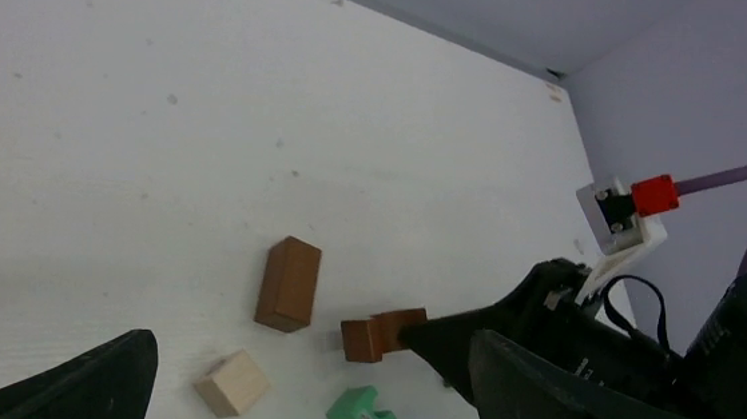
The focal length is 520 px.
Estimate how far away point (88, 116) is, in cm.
33.9
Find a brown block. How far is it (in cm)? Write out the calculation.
Pixel: (283, 308)
Endpoints: (280, 330), (299, 240)
Size in pixels = √((299 − 280)² + (330 − 240)²) = 92 px
Actual size ≈ 6.6 cm
Distance from the camera = focal length × actual size / size in pixels = 520 × 6.6 / 92 = 37.3 cm
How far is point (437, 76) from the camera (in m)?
0.59
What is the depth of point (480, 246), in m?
0.55
